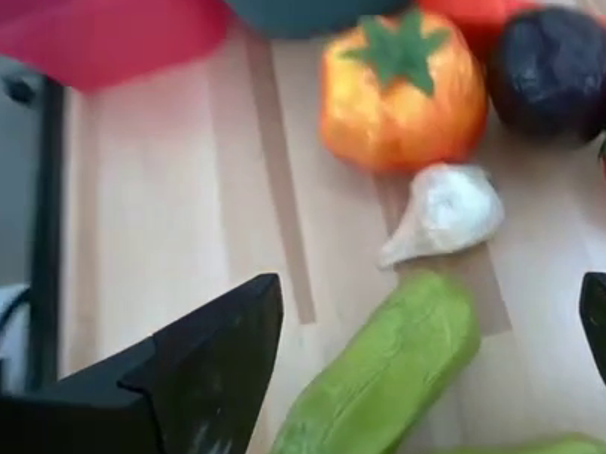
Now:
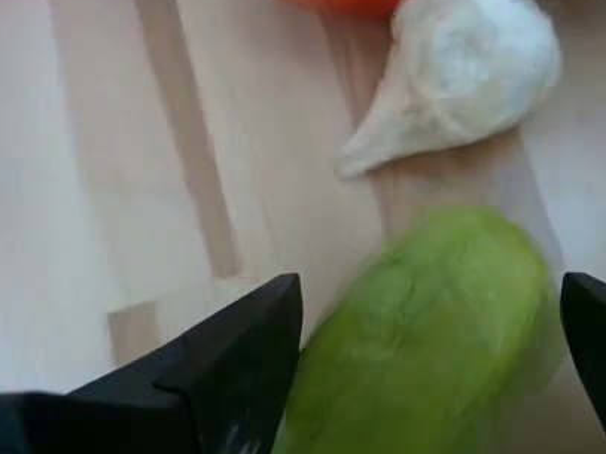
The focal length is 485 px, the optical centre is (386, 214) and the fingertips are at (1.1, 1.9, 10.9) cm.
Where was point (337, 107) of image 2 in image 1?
[380, 228]
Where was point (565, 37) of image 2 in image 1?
[510, 198]
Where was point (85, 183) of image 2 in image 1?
[228, 263]
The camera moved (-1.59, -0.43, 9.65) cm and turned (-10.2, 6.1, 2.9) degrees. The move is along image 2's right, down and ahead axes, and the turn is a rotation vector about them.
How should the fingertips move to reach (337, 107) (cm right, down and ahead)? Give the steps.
Same point in image 1: (380, 228)
Lens distortion: small
Corrected for the turn = (380, 228) rotated by (10.2, -6.1, -2.9) degrees = (326, 142)
Disparity in y = 142 - 107 = 35 px
Pixels from centre = 142 - 214 = -72 px
Depth = (focal length × move down - pixels from centre × move ahead) / disparity = (485 × (-0.43) - (-72) × 9.65) / 35 = (-208.55 - (-694.8)) / 35 = 486.25 / 35 = 13.9 cm
Right of the camera = (x - centre x) × depth / focal length = (337 - 386) × 13.9 / 485 = -1.4 cm
Down from the camera = (y - centre y) × depth / focal length = (107 - 214) × 13.9 / 485 = -3.1 cm
From the fingertips = (right, down, depth) - fingertips = (-1.4, -3.1, 13.9) - (1.1, 1.9, 10.9) = (-2.5, -5.0, 3.0) cm
Between the fingers? no
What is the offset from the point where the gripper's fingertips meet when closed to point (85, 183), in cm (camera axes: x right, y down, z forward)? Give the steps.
Same point in image 1: (228, 263)
Lens distortion: small
Corrected for the turn = (228, 263) rotated by (10.2, -6.1, -2.9) degrees = (170, 186)
Disparity in x = 170 - 85 = 85 px
Pixels from centre = 170 - 386 = -216 px
Depth = (focal length × move right - pixels from centre × move ahead) / disparity = (485 × (-1.59) - (-216) × 9.65) / 85 = (-771.15 - (-2084.4)) / 85 = 1313.25 / 85 = 15.4 cm
Right of the camera = (x - centre x) × depth / focal length = (85 - 386) × 15.4 / 485 = -9.6 cm
Down from the camera = (y - centre y) × depth / focal length = (183 - 214) × 15.4 / 485 = -1.0 cm
From the fingertips = (right, down, depth) - fingertips = (-9.6, -1.0, 15.4) - (1.1, 1.9, 10.9) = (-10.7, -2.9, 4.5) cm
Between the fingers? no
